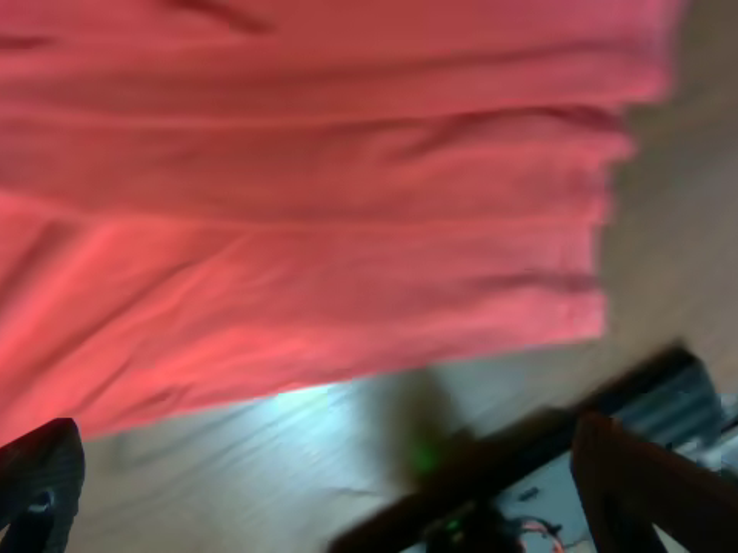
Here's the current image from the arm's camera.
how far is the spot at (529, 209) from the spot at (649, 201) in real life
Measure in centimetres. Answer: Around 8.2cm
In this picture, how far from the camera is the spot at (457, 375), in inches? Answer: Around 13.4in
